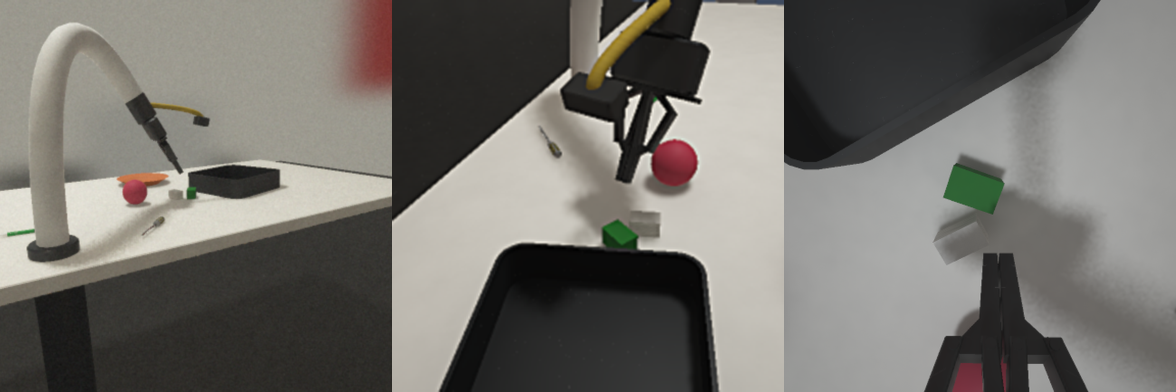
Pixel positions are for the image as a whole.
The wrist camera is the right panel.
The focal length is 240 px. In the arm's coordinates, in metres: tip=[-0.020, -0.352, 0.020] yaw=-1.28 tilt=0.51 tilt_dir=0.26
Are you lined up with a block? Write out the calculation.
Block: pixel (973, 188)
Where the gripper would land: (990, 219)
Error right in the image ≈ -0.015 m
Error up in the image ≈ 0.032 m
Image right, in the arm's axes = (cos(yaw), sin(yaw)) = (cos(-1.28), sin(-1.28)) = (0.287, -0.958)
Image up, in the arm's axes = (-sin(yaw), cos(yaw)) = (0.958, 0.287)
Move = error right × image right + error up × image up = -0.015 × (0.287, -0.958) + 0.032 × (0.958, 0.287) = (0.026, 0.024) m
Target = tip + move = (-0.020, -0.352) + (0.026, 0.024) = (0.006, -0.328) m
Length of the move = √(0.026² + 0.024²) = 0.035 m
Lined up (within 0.02 m)? 0.035 ≥ 0.02, so no
